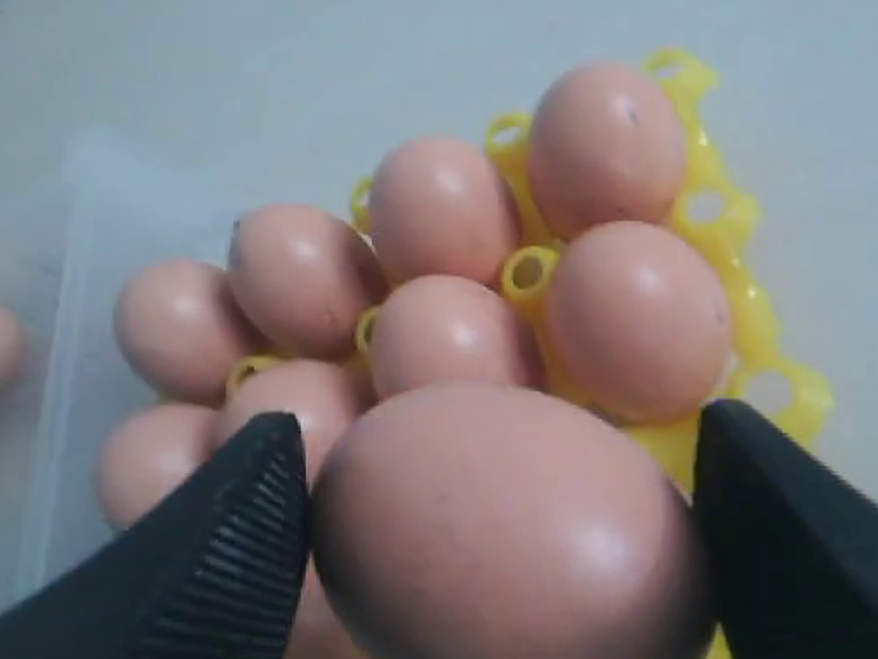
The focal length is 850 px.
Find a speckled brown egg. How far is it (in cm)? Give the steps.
Location: (635, 305)
Edge pixels: (576, 383), (702, 258)
Size in the image = sqrt((702 - 576)**2 + (383 - 258)**2) = 177 px
Real size ~ 4.0 cm
Depth = focal length * real size / size in the image = 850 * 4.0 / 177 = 19.2 cm
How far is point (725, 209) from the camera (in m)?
0.213
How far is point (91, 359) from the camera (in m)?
0.278
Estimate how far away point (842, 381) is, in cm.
22.6
